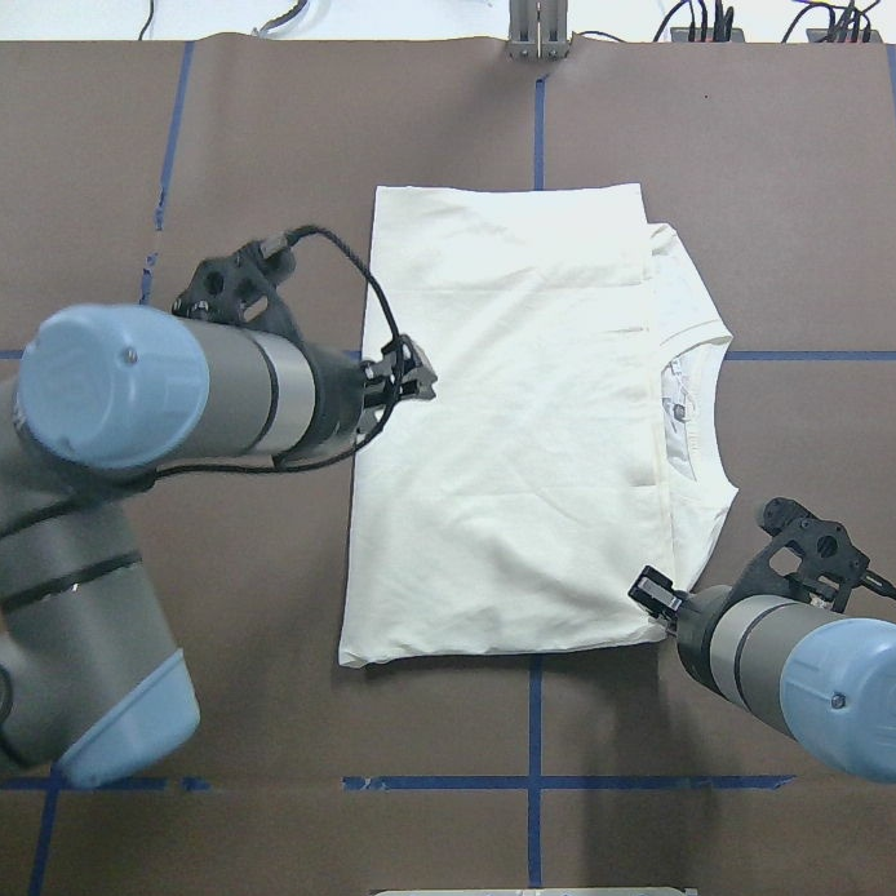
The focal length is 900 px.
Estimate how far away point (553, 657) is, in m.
0.795
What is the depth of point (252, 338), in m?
0.520
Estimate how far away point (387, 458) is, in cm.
83.1
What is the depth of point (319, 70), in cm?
102.5
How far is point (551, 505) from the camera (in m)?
0.833
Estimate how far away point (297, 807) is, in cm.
74.5
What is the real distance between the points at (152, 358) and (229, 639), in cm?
43.0
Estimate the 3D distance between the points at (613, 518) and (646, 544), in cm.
3.8
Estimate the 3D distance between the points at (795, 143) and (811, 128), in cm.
3.4
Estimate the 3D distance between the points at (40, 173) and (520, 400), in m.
0.592
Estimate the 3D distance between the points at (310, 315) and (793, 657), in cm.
63.0
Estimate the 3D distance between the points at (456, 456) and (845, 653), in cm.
48.4
